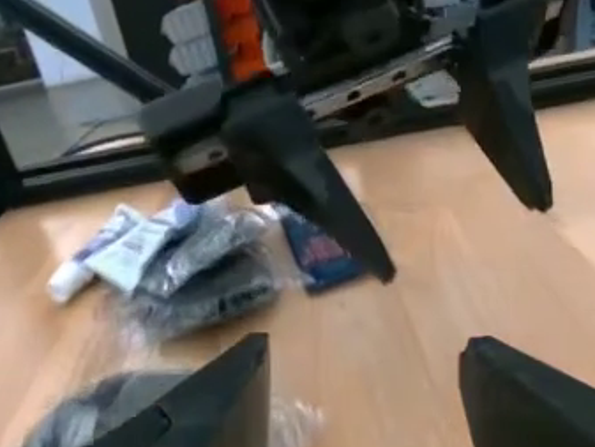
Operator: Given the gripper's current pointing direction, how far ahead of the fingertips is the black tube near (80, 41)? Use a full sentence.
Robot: Along where the gripper points, the separation between its tips and the black tube near (80, 41) is 15.6 inches.
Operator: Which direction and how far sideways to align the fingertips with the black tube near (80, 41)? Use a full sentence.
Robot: For the fingers to line up with the black tube near (80, 41), the hand should shift 7.7 inches left.
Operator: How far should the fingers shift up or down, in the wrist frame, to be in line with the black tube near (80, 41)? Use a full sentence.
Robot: On the wrist cam picture, the black tube near (80, 41) is away from where the fingers aim, vertically, by 2.3 inches up.
